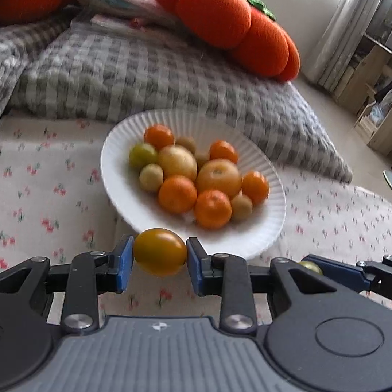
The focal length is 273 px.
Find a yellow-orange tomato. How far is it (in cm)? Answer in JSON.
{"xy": [160, 251], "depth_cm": 13.8}
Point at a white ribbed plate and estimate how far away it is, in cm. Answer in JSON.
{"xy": [116, 164], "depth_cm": 27.6}
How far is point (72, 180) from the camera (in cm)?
29.0
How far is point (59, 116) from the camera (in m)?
0.345
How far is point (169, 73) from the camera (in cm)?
37.6
